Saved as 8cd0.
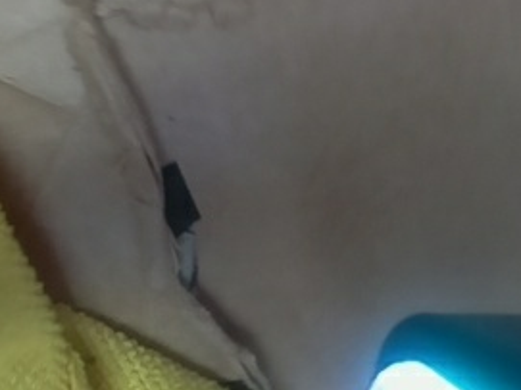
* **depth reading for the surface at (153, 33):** 11.5 centimeters.
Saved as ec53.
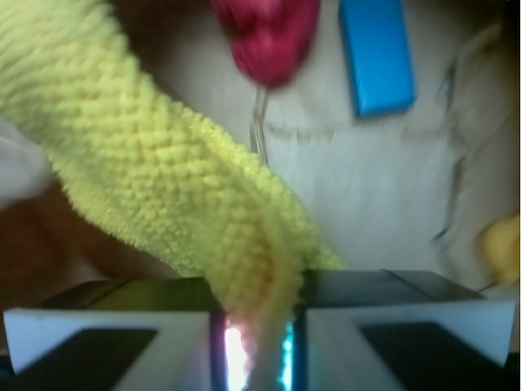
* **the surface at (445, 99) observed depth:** 13.9 centimeters.
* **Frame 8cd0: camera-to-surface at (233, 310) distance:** 13.8 centimeters.
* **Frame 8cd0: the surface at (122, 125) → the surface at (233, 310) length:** 4.7 centimeters.
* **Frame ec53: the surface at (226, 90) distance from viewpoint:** 15.8 centimeters.
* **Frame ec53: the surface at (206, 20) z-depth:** 15.8 centimeters.
